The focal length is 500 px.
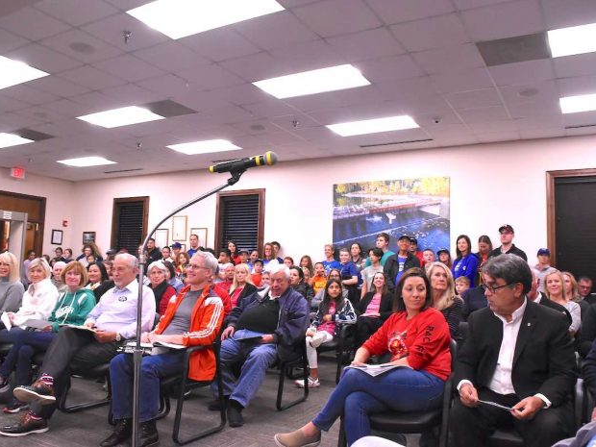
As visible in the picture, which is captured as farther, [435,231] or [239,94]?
[435,231]

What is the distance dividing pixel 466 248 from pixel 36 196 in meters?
9.77

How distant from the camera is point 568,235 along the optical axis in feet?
24.0

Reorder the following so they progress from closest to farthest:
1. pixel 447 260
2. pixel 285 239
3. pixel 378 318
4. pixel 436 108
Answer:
pixel 378 318
pixel 436 108
pixel 447 260
pixel 285 239

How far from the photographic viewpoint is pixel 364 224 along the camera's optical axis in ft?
28.7

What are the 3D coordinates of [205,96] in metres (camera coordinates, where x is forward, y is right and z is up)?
(6.18, -1.14, 1.56)

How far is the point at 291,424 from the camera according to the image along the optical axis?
11.2 feet

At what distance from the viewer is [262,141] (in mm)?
8167

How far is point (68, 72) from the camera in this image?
5546 mm

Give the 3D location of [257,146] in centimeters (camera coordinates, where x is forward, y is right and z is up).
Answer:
(846, -69, 130)

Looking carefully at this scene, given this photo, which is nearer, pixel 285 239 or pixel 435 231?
pixel 435 231

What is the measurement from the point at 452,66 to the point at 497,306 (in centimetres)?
343

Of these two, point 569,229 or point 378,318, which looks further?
point 569,229

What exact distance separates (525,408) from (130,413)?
84.5 inches

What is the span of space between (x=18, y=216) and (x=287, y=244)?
5.64 m

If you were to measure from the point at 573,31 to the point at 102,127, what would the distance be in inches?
248

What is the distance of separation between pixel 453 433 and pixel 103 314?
2.51 metres

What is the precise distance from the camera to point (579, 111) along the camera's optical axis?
20.5ft

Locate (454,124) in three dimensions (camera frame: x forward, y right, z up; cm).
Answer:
(696, 217, 138)

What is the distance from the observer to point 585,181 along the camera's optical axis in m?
7.25

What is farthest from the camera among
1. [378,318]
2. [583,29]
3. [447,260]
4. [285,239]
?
[285,239]

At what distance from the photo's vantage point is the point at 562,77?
17.1 feet

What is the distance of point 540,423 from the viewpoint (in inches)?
80.7
